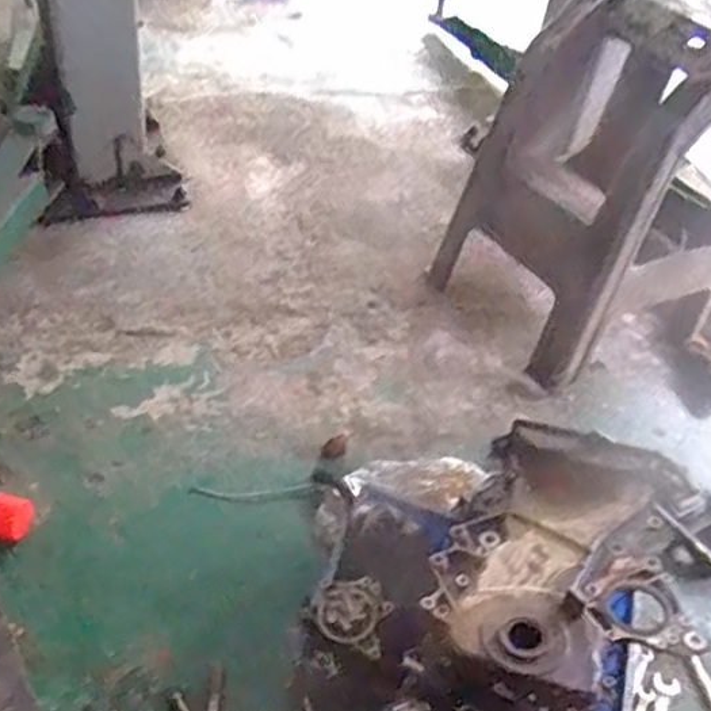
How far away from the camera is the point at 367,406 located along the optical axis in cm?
152.9

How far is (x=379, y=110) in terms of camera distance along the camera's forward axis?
245.0 centimetres

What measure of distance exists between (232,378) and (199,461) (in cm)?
21.7

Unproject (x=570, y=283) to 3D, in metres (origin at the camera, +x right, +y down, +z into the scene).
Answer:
(0.387, -0.124, 1.530)

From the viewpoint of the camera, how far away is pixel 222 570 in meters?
1.195

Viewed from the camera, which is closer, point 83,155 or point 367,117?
point 83,155

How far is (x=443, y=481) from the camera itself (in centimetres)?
129.0

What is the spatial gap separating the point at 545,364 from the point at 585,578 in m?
0.597

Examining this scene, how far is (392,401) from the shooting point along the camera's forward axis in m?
1.550

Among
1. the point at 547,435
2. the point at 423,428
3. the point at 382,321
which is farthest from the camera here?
the point at 382,321

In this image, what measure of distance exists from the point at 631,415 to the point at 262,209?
0.956 m

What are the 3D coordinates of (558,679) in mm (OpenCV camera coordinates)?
(230, 367, 895)

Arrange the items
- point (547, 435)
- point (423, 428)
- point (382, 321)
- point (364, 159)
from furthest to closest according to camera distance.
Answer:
point (364, 159), point (382, 321), point (423, 428), point (547, 435)

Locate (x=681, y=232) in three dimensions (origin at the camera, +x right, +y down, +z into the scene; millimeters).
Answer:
(600, -220, 1592)

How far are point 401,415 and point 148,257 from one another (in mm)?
666

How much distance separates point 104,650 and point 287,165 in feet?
4.617

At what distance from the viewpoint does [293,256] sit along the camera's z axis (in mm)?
1849

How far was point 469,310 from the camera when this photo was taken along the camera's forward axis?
1.716 m

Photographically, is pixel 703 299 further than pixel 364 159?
No

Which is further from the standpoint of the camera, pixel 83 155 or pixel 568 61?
pixel 83 155

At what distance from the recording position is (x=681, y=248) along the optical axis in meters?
1.608

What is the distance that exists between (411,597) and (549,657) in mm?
178

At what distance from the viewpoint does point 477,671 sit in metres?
0.912
